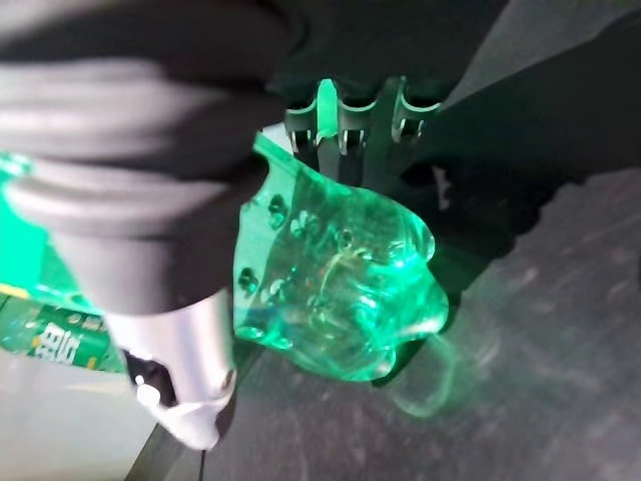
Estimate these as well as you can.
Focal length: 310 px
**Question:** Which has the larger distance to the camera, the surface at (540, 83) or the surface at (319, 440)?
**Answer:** the surface at (319, 440)

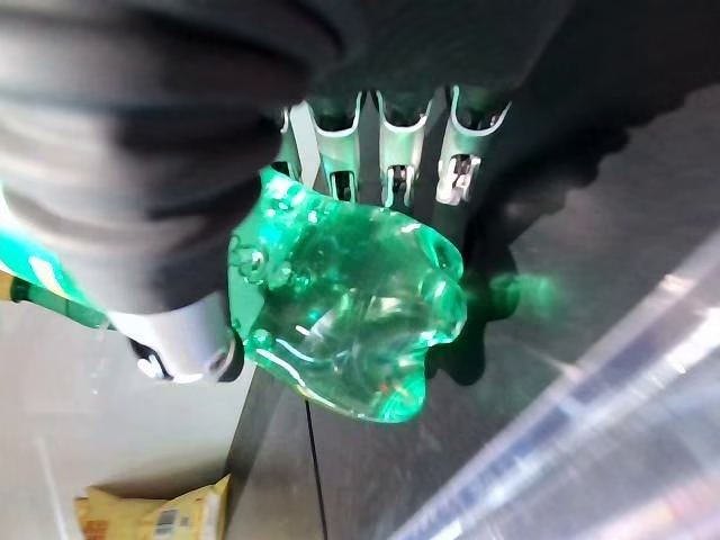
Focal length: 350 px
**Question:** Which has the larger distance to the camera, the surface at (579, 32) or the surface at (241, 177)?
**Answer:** the surface at (579, 32)

